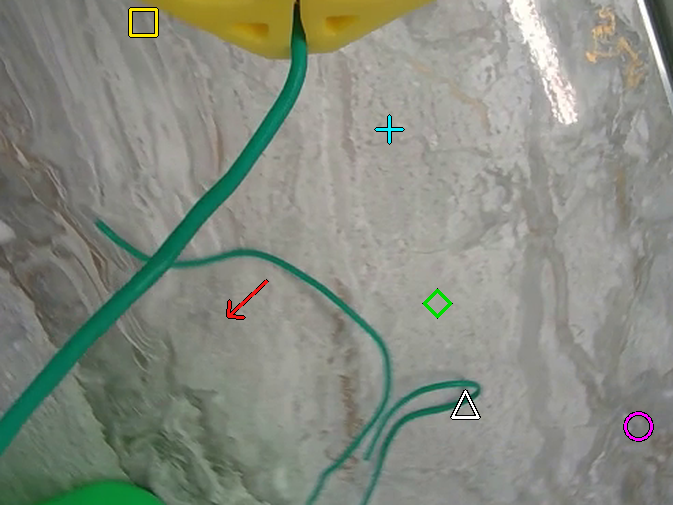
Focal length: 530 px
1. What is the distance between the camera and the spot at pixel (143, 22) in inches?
8.1 in
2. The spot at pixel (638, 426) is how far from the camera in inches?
12.0 in
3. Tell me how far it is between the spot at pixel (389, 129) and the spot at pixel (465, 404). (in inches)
5.8 in
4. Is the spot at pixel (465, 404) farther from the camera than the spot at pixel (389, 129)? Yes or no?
yes
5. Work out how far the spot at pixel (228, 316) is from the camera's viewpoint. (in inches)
10.2 in
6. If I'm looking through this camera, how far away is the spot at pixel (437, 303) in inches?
10.5 in
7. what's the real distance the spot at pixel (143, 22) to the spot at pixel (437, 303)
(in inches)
7.2 in
